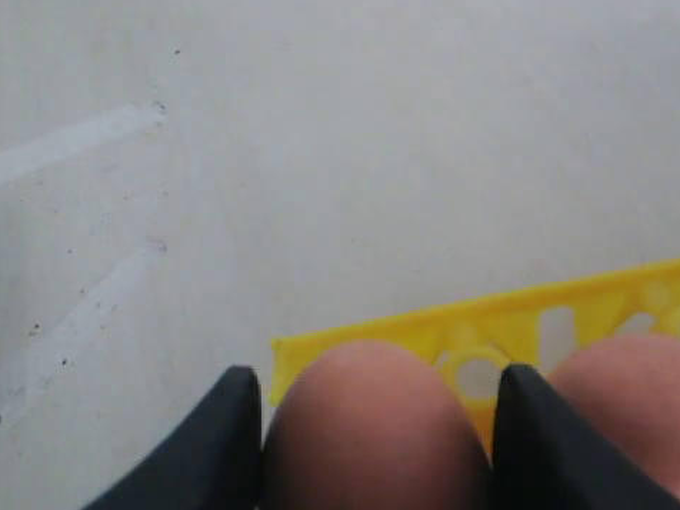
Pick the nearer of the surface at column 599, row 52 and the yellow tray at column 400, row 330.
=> The yellow tray at column 400, row 330.
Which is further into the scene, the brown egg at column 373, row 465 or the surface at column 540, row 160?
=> The surface at column 540, row 160.
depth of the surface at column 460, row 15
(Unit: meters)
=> 0.299 m.
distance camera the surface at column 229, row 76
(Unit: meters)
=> 0.305 m.
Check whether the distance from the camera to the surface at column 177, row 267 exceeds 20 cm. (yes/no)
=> Yes.
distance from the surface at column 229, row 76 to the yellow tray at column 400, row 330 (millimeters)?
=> 154 mm.
